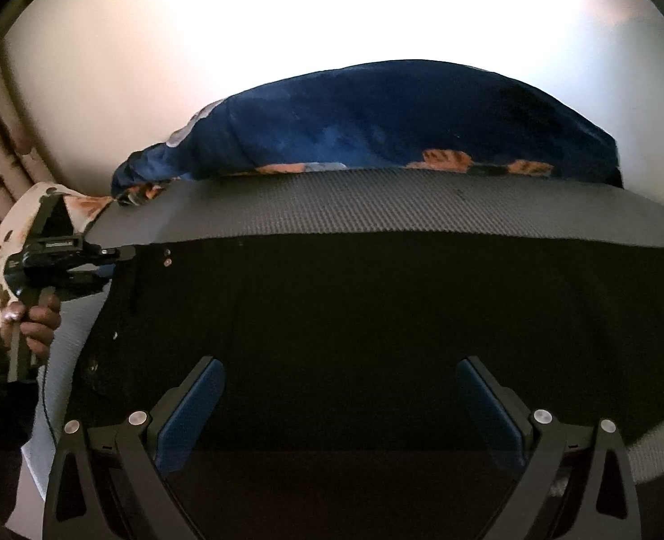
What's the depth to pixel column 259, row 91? Around 27 cm.
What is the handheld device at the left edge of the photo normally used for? Gripping and picking up objects
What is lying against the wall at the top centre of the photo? A dark blue fabric bundle or pillow with orange patches
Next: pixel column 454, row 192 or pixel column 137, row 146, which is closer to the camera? It looks like pixel column 454, row 192 is nearer.
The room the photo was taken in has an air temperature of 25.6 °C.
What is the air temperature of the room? 25.6 °C
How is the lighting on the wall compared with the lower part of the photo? The wall is brightly lit, while the lower part is dark.
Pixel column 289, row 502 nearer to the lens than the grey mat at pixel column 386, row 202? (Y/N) Y
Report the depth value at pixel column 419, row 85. About 22 cm from the camera.
